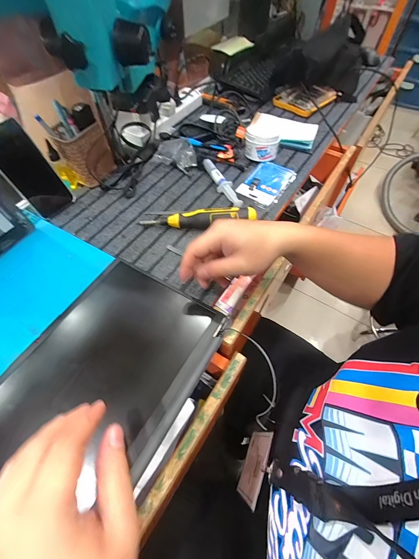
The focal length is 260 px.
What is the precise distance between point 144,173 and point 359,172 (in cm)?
122.3

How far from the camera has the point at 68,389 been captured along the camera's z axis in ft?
1.242

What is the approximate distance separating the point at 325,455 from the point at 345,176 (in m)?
0.735

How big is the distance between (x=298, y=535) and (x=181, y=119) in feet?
2.755

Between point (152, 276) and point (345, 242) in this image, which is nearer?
point (345, 242)

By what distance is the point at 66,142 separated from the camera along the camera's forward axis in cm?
49.1

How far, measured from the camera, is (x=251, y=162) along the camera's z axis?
61.7 cm

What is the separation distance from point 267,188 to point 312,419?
1.433 ft

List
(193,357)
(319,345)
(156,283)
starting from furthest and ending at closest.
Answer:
(319,345), (156,283), (193,357)

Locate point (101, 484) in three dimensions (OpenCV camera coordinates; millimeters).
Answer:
(-74, 140, 179)

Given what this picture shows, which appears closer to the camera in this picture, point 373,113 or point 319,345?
point 373,113

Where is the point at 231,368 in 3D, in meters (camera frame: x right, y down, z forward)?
(0.032, 0.127, 0.375)

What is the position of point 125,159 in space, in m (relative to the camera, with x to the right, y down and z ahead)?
(-0.198, -0.282, 0.616)

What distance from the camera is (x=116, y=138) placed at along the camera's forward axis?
58.2cm

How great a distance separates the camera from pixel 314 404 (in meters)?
0.350

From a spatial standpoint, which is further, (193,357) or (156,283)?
(156,283)

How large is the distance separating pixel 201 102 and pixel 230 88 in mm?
108

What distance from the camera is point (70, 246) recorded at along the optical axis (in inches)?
19.25

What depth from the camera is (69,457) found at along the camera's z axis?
6.78 inches

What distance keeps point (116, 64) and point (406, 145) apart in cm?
249.2

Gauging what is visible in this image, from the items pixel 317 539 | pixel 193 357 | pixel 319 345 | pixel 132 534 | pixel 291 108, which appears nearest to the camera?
pixel 132 534

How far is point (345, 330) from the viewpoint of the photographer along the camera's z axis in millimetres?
1212

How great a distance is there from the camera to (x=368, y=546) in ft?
0.658
